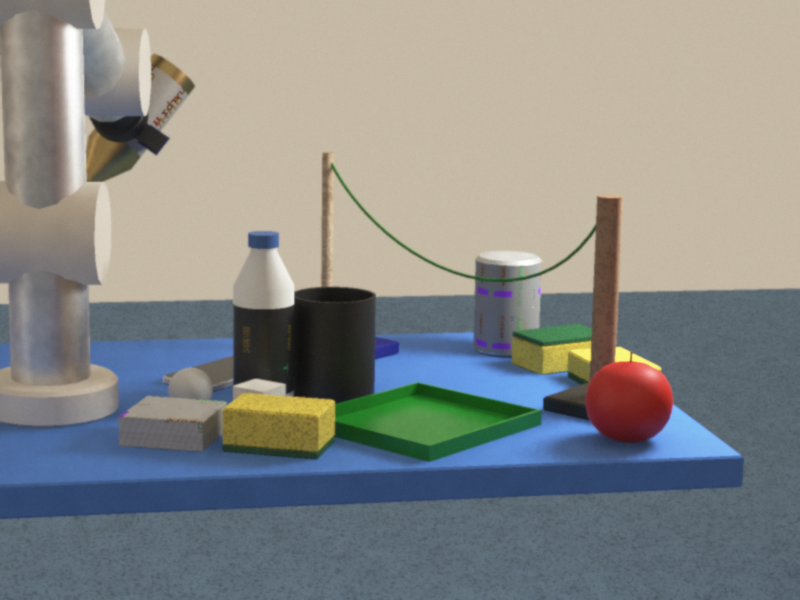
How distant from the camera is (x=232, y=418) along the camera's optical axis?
1.482 metres

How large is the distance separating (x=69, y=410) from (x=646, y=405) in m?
0.532

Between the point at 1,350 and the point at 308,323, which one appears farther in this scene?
the point at 1,350

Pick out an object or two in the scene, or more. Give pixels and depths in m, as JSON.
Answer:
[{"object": "can", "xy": [505, 300], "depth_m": 1.850}, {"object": "mug", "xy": [334, 343], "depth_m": 1.635}]

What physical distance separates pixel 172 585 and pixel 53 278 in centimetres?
190.2

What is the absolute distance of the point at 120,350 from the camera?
6.132ft

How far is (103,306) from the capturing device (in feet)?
19.767

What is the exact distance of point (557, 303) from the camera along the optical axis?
245.14 inches

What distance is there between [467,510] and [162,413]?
239.9cm

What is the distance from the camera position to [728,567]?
3511 millimetres

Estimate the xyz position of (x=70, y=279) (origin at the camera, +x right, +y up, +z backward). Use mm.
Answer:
(-308, 19, -1559)

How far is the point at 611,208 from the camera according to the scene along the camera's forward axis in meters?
1.597

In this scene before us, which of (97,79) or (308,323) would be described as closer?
(308,323)

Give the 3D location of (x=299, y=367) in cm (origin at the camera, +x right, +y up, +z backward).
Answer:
(-10.0, -6.7, -165.6)

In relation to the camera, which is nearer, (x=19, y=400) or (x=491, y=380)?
(x=19, y=400)

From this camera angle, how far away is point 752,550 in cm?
361.6

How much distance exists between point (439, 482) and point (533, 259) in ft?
1.521

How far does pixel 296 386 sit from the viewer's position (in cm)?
166.4
